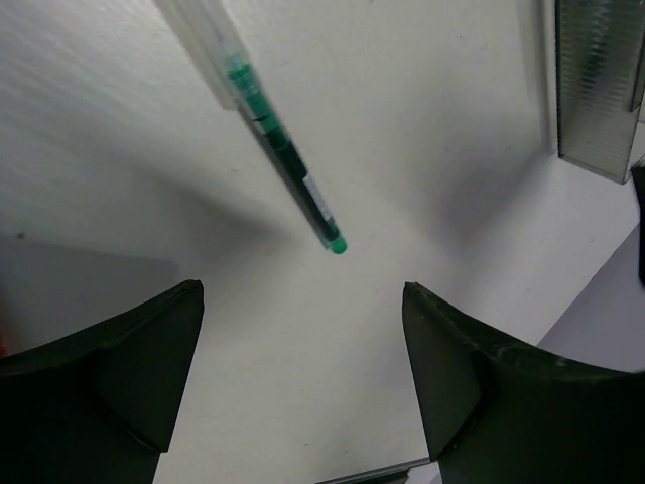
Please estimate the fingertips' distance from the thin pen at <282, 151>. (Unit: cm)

5.6

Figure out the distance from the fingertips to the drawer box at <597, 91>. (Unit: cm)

22.4

